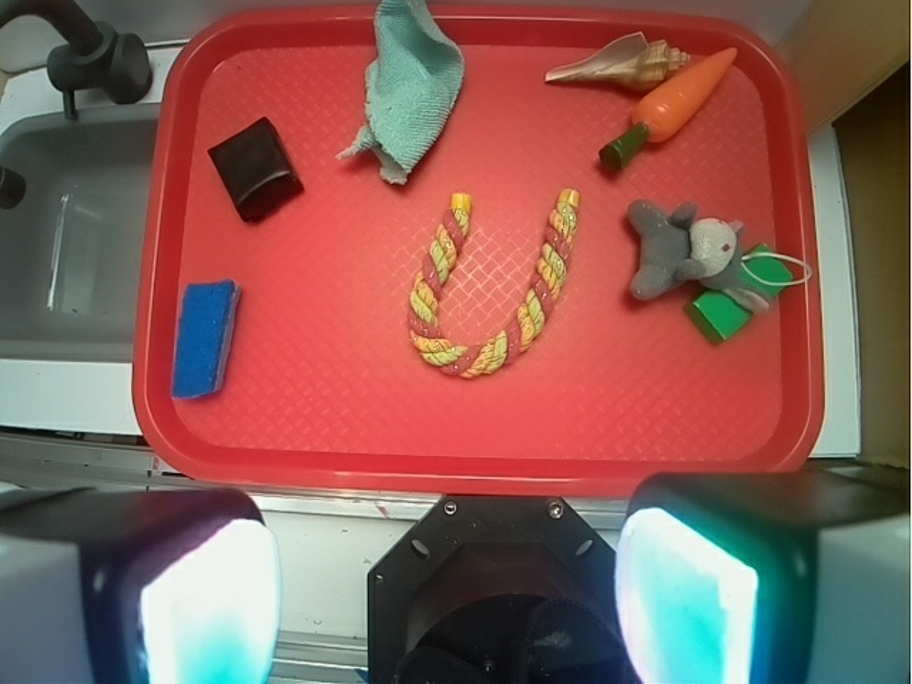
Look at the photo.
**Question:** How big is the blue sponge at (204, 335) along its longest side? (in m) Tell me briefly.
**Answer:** In real life, the blue sponge at (204, 335) is about 0.067m long.

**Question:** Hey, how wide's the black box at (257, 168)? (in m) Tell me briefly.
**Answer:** Side to side, the width of the black box at (257, 168) is about 0.040m.

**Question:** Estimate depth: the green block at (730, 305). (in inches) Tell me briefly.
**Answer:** Looking through the camera, the green block at (730, 305) is about 10.5in away.

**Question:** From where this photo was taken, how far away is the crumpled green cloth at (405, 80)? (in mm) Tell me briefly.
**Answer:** From the viewpoint of this photo, the crumpled green cloth at (405, 80) is 275mm away.

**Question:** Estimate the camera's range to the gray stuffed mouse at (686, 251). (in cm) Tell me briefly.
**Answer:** The estimated depth of the gray stuffed mouse at (686, 251) from the camera is 25.9cm.

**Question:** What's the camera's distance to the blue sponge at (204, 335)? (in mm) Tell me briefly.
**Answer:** From the lens, the blue sponge at (204, 335) is about 271mm away.

